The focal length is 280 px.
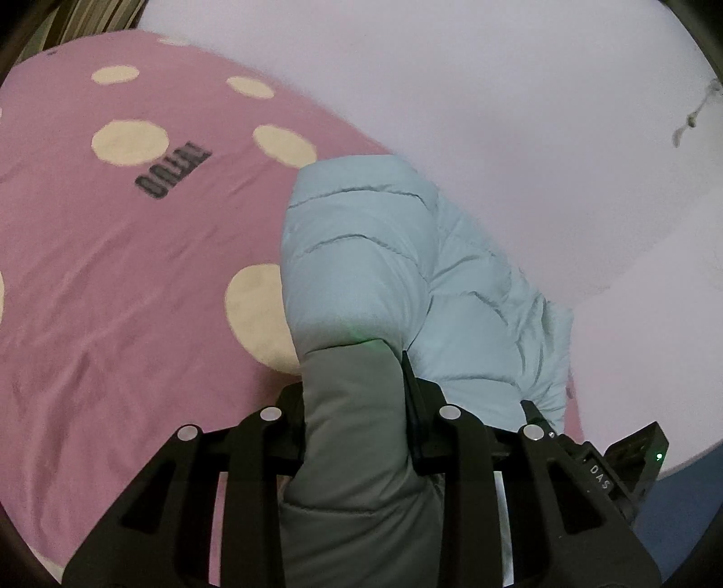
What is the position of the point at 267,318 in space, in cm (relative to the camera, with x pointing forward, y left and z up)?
(20.9, 7.3, -1.8)

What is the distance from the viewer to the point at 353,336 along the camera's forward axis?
0.091 metres

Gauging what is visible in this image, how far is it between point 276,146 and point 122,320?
1.007 ft

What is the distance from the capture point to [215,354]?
0.167 meters

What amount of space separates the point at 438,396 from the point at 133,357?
17.0 cm

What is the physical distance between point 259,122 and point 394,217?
1.158 feet

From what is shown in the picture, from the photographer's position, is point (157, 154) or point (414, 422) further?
point (157, 154)

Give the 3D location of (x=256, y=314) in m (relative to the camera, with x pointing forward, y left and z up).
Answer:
(0.205, 0.080, -0.015)

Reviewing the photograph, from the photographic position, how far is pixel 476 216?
0.696 metres

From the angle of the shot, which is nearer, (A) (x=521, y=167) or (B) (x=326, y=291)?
(B) (x=326, y=291)

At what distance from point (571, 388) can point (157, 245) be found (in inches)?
38.70

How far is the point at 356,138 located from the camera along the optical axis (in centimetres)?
51.9

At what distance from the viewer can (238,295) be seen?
202 mm

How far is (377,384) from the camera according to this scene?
0.081 meters

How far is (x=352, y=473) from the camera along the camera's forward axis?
62 millimetres

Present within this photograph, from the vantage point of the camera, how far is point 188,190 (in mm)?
217

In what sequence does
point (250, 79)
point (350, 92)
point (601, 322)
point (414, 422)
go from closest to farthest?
point (414, 422) → point (250, 79) → point (350, 92) → point (601, 322)

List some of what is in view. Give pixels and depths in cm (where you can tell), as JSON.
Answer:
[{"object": "pink bed cover", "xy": [113, 271]}, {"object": "pale blue quilted puffer jacket", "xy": [361, 253], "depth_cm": 11.5}, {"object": "plain white wall", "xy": [497, 91], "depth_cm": 45.8}]
